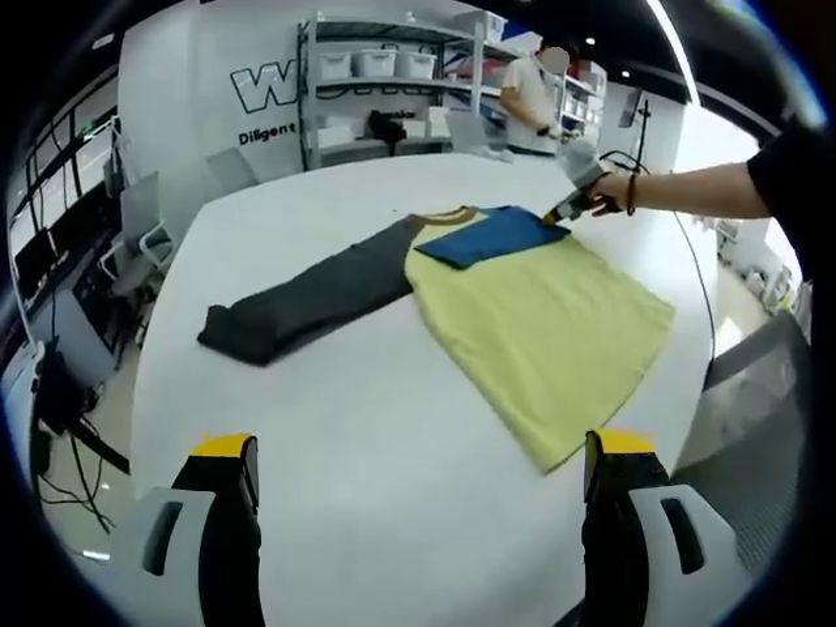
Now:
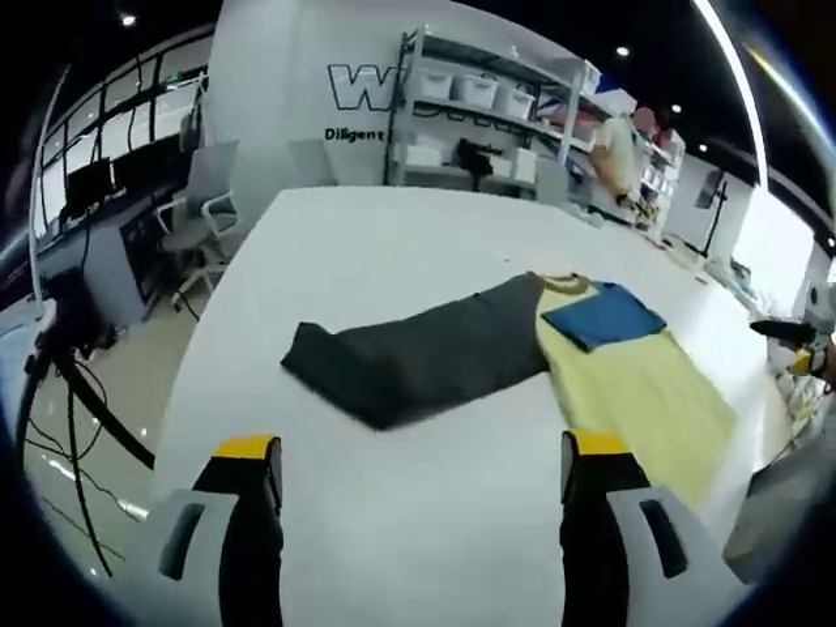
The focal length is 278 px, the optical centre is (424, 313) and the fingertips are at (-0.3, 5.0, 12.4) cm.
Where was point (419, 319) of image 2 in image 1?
[301, 277]
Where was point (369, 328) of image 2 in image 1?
[258, 295]
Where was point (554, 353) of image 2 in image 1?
[419, 276]
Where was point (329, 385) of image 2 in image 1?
[228, 345]
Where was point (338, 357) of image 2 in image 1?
[235, 323]
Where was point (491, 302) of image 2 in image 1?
[366, 249]
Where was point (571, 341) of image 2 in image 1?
[444, 264]
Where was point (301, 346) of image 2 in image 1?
[210, 325]
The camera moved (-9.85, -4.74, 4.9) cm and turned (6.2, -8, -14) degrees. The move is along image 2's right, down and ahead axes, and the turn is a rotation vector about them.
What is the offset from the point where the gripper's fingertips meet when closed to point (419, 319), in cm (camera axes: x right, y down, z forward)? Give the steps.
In image 1: (301, 277)
Lens distortion: too large to triangulate
Estimated depth ≈ 31.1 cm
Right of the camera = (x − centre x) × depth / focal length = (419 − 424) × 31.1 / 278 = -0.6 cm
Down from the camera = (y − centre y) × depth / focal length = (319 − 313) × 31.1 / 278 = 0.7 cm
Offset = (right, down, depth) − fingertips = (-0.6, 0.7, 31.1) − (-0.3, 5.0, 12.4) = (-0.3, -4.3, 18.7) cm
Between the fingers? no
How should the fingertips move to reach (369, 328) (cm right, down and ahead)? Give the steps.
In image 1: (258, 295)
Lens distortion: too large to triangulate
Estimated depth ≈ 28.2 cm
Right of the camera = (x − centre x) × depth / focal length = (369 − 424) × 28.2 / 278 = -5.6 cm
Down from the camera = (y − centre y) × depth / focal length = (328 − 313) × 28.2 / 278 = 1.5 cm
Offset = (right, down, depth) − fingertips = (-5.6, 1.5, 28.2) − (-0.3, 5.0, 12.4) = (-5.3, -3.5, 15.8) cm
Between the fingers? no
